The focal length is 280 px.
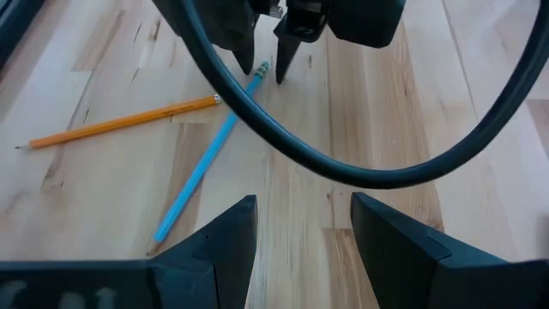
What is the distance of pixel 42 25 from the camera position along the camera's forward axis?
302 mm

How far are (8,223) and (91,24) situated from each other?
8.50 inches

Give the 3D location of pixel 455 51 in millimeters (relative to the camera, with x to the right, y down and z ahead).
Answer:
(169, -101, 260)

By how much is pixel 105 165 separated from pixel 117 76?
0.308ft

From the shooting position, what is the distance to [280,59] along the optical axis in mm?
223

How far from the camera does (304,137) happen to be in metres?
0.226

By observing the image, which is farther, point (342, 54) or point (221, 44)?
point (342, 54)

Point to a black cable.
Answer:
[283, 146]

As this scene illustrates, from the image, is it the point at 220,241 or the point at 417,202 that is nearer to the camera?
the point at 220,241

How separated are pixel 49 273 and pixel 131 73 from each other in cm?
27.2

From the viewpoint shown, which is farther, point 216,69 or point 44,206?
point 44,206

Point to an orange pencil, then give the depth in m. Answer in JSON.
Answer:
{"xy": [121, 124], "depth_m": 0.237}

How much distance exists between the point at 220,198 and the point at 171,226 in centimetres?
3.9

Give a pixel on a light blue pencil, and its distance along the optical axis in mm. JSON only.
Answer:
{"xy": [207, 159], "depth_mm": 219}

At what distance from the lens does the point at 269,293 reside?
0.178 metres

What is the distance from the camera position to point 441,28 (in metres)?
0.273

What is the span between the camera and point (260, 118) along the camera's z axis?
0.071 meters

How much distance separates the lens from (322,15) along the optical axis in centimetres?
18.0

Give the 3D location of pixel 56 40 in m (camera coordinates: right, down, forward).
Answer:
(-0.233, -0.123, 0.290)

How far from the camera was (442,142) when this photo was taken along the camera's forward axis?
0.718 feet
